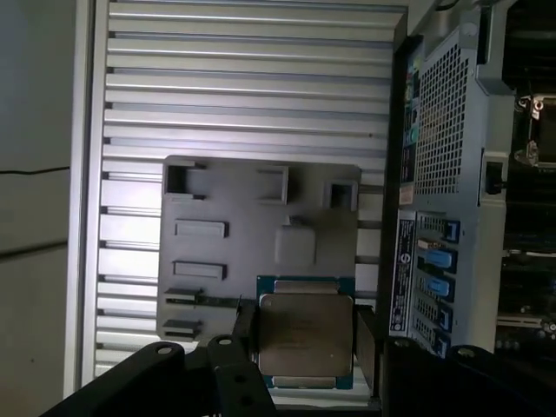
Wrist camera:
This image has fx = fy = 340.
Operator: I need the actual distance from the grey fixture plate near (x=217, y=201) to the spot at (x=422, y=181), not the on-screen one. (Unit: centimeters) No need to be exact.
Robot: About 21 centimeters.
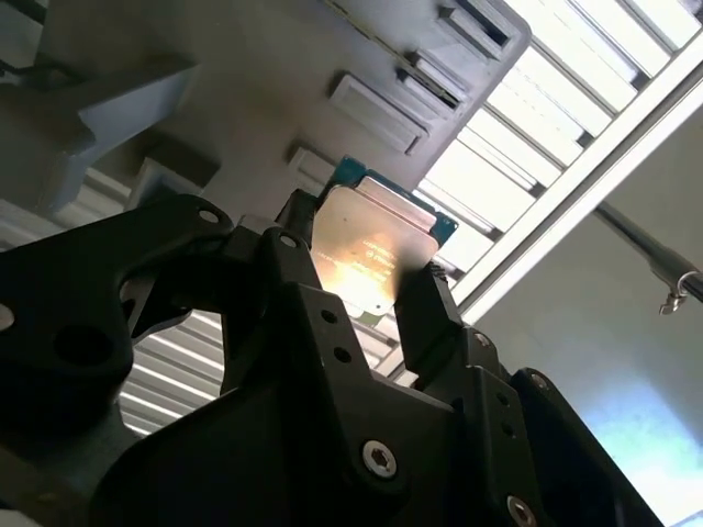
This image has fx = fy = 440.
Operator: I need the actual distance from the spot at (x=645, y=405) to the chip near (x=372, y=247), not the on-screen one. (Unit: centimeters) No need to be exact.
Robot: About 192 centimeters.
